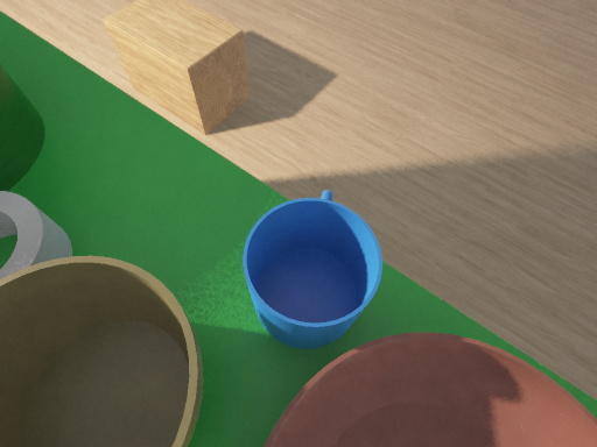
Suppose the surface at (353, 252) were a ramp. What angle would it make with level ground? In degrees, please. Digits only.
89
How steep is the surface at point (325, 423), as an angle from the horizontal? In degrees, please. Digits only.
37
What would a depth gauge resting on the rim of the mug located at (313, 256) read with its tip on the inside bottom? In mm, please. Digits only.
84
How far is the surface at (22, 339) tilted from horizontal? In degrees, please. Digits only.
75
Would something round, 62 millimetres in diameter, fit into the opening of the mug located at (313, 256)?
Yes
